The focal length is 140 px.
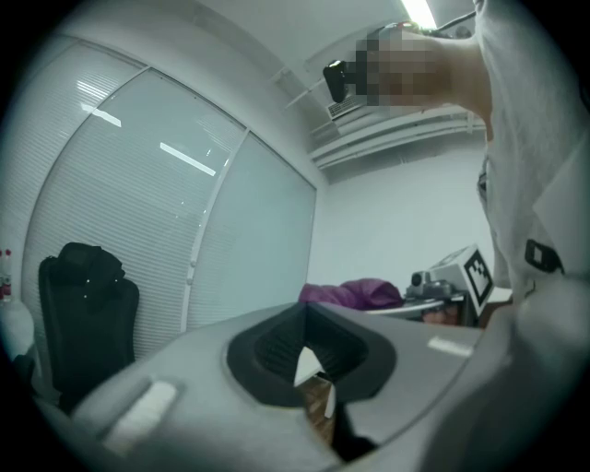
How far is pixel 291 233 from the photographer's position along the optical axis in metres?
1.42

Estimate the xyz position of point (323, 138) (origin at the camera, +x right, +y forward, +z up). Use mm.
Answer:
(369, 1922, 1506)

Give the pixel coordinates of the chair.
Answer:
(86,323)

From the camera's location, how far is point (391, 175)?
5.001 feet

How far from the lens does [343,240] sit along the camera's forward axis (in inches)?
61.47

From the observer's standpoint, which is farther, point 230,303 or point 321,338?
point 230,303

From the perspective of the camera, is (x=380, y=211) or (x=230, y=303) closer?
(x=230, y=303)

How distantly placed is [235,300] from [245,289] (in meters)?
0.11

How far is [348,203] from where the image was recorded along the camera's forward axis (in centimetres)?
174.4

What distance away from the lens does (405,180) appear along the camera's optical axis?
4.551ft

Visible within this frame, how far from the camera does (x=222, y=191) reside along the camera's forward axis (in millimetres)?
933

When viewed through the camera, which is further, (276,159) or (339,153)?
(339,153)

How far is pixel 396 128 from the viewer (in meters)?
1.18

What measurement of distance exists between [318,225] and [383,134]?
139.2 centimetres

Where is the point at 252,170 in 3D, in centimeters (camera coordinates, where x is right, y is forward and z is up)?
(-42.1, 113.1, 56.9)

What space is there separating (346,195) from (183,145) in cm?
182.7

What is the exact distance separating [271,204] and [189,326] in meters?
1.16

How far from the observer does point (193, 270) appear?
0.73 metres
